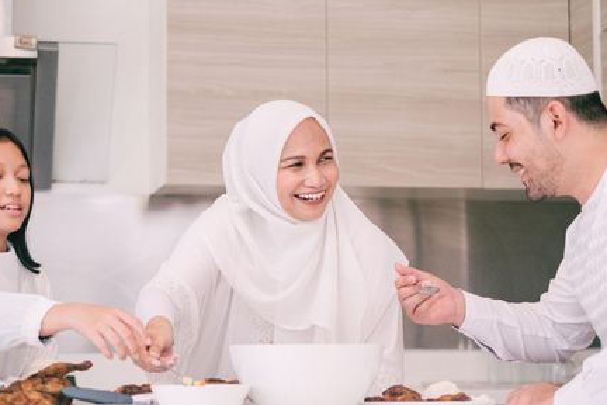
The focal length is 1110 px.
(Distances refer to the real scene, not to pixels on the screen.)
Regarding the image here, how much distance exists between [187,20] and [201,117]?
1.06 ft

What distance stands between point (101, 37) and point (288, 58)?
704mm

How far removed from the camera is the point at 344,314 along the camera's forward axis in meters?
2.37

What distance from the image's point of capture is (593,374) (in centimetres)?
150

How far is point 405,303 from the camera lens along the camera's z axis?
6.63 ft

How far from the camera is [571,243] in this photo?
2.03 meters

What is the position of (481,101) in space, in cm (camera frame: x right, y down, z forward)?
(60, -34, 373)

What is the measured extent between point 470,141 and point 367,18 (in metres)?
0.54

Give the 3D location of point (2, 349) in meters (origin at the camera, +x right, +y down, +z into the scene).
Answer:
(-0.48, 0.23, 1.78)

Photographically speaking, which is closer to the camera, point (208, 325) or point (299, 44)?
point (208, 325)

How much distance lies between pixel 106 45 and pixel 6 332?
2043 mm

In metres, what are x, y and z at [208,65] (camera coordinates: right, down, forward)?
(-0.31, -0.45, 3.61)

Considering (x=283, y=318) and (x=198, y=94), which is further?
(x=198, y=94)

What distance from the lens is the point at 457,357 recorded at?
4.00 meters

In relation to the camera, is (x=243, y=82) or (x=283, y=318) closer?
(x=283, y=318)

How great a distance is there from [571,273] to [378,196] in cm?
195

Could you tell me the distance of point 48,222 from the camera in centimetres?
382

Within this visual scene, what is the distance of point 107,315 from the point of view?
1.61m

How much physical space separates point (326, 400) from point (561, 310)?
868 mm

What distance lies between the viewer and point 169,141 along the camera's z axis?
3557mm

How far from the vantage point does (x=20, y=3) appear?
386cm
